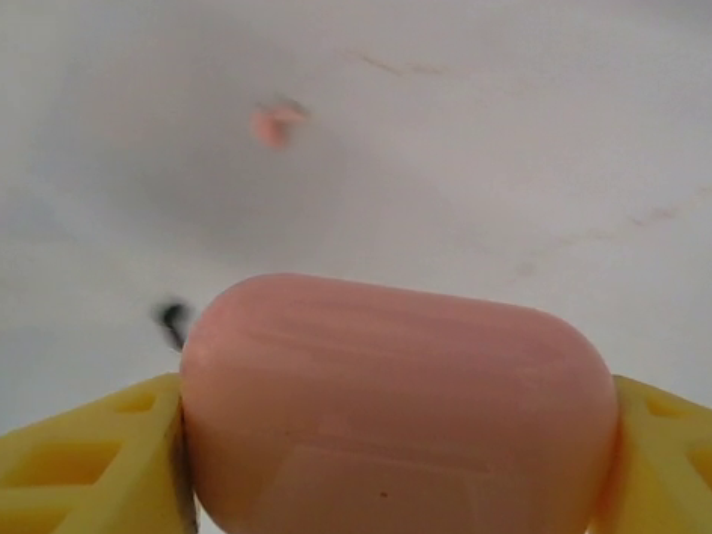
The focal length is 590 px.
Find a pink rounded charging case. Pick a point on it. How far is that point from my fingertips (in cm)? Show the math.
Where the fingertips would meet: pixel (399, 410), depth ≈ 9.4 cm
Pink rounded charging case: pixel (371, 423), depth ≈ 7.3 cm
Ahead = object depth - fingertip depth = 7.3 - 9.4 = -2.1 cm
Right of the fingertips ≈ -0.4 cm
Down from the fingertips ≈ -0.6 cm
Distance = √(ahead² + right² + down²) = √((-2.1)² + (-0.4)² + (-0.6)²) = 2.2 cm
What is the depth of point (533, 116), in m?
0.279
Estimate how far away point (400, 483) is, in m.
0.074
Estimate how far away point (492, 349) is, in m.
0.075
